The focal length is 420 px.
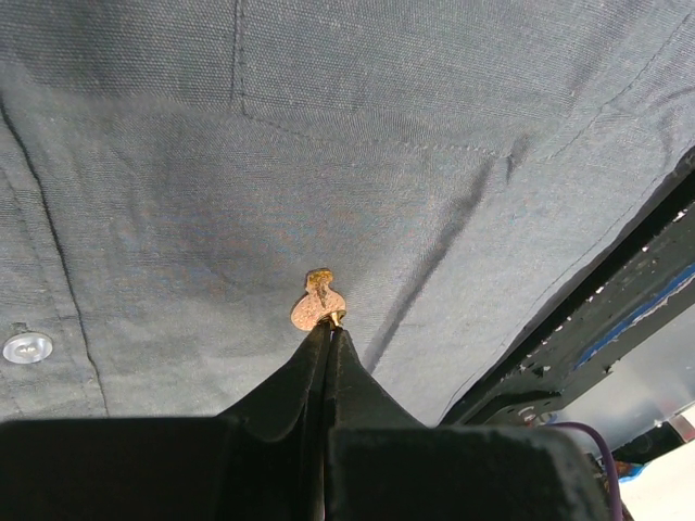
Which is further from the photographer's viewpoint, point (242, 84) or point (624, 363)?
point (624, 363)

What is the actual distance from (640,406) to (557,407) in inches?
8.28

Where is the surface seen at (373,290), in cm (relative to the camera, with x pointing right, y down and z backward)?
(0.7, 1.0, -16.0)

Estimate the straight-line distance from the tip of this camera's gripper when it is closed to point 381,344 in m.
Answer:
0.052

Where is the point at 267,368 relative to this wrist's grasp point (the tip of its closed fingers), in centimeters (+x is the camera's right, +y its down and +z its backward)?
(-2.8, 1.9, -3.0)

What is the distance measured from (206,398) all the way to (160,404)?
0.060ft

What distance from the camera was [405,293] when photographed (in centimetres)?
16.9

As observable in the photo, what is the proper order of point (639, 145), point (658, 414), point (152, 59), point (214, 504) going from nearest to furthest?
point (214, 504) < point (152, 59) < point (639, 145) < point (658, 414)

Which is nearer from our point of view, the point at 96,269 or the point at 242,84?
the point at 242,84

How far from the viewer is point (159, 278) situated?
121 millimetres

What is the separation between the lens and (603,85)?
0.115m

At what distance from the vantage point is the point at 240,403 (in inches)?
3.25

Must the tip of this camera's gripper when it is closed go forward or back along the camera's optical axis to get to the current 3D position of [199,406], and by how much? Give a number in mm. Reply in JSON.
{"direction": "forward", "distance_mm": 34}

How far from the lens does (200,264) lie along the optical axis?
0.122 m

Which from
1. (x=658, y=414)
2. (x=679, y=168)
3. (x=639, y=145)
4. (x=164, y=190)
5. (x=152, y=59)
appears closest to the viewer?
(x=152, y=59)

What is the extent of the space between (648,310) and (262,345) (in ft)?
0.798

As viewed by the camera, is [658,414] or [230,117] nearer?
[230,117]

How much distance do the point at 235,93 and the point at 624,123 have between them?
122 millimetres

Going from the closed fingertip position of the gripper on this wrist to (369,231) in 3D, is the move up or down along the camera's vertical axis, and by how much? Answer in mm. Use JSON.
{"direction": "up", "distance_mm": 35}

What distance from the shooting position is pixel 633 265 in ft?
0.720

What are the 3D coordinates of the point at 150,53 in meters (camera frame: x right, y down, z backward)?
(-0.036, -0.037, -0.074)

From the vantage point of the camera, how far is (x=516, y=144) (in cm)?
12.2

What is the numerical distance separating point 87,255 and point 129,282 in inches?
0.57

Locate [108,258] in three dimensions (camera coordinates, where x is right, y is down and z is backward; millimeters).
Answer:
(-65, -1, -110)

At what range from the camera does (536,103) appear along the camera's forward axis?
0.364 ft

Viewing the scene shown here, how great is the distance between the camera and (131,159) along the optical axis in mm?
91

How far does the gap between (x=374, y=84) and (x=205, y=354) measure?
11.3 cm
